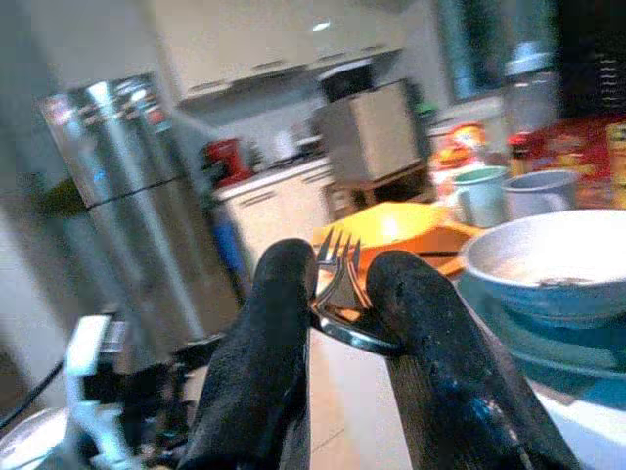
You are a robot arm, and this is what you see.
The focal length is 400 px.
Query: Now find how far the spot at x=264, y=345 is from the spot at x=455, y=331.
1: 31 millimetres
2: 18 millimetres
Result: 1: 31 millimetres
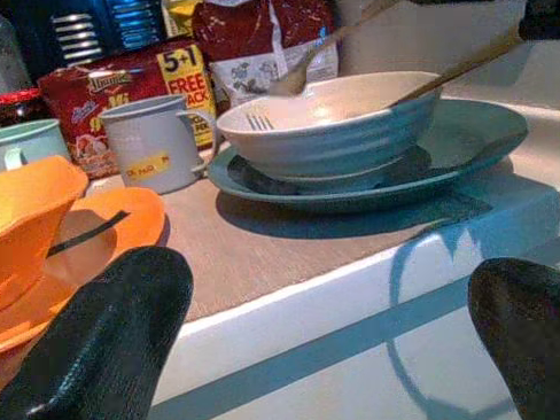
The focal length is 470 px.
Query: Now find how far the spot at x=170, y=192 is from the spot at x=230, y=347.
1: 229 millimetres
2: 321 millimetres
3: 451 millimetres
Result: 1: 229 millimetres
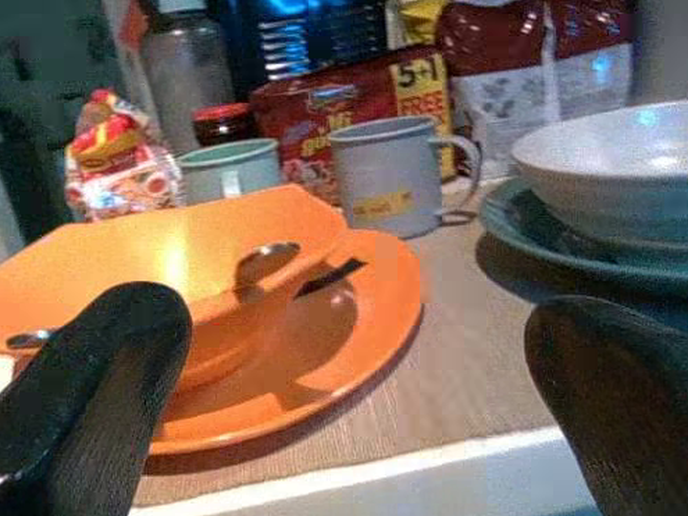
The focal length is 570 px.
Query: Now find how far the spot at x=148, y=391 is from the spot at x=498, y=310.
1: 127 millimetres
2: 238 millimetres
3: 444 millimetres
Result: 2: 238 millimetres
